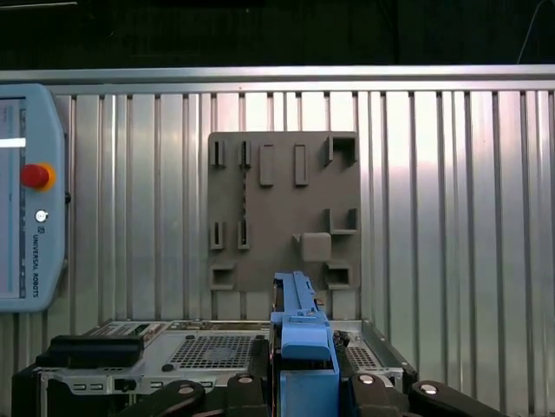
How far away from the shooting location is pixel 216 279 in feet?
1.448

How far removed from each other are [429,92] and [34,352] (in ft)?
2.163

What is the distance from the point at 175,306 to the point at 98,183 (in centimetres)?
20.1

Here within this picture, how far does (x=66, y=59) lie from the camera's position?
1.302 m

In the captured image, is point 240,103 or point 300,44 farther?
point 300,44

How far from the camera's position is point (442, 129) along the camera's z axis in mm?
480

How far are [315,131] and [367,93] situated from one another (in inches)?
3.72

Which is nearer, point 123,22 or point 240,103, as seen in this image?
point 240,103

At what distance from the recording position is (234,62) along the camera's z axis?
4.269ft

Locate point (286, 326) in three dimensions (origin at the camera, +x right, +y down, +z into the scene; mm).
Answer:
(4, 46, 141)

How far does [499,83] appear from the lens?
18.89 inches

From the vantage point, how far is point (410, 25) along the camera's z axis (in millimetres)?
1305

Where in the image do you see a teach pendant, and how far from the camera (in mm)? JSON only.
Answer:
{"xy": [27, 190], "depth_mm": 435}

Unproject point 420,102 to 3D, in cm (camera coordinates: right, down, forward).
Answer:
(20.2, -15.6, 48.1)

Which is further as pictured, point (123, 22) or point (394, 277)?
point (123, 22)

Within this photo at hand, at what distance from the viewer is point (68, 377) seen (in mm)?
301

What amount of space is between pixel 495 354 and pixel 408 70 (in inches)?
16.30

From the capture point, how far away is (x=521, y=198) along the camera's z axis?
1.566ft
